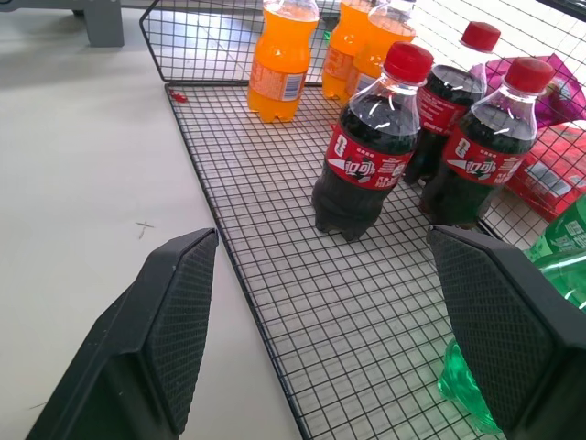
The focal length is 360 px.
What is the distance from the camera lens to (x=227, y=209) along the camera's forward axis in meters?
0.312

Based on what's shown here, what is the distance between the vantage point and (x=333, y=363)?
238mm

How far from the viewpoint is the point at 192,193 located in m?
0.316

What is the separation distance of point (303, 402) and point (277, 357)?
3.1 centimetres

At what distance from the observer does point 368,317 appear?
26.9 cm

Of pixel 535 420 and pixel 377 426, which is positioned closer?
pixel 535 420

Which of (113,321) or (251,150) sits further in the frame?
(251,150)

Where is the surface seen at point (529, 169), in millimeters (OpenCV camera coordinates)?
(266, -55, 395)

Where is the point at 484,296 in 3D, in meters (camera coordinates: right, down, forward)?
(0.041, 0.016, 0.075)

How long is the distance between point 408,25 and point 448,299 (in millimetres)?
391

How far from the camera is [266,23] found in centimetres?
36.0

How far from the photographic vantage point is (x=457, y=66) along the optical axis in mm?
326

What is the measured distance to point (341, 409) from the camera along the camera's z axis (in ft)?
0.711

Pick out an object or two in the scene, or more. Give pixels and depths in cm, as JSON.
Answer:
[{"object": "rack", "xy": [302, 348], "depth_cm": 23.9}]

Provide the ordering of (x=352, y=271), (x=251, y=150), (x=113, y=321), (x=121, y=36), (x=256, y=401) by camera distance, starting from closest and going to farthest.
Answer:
(x=113, y=321) → (x=256, y=401) → (x=352, y=271) → (x=251, y=150) → (x=121, y=36)

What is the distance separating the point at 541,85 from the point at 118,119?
1.222 ft

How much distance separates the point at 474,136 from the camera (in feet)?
0.932

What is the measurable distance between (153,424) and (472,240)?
0.247ft
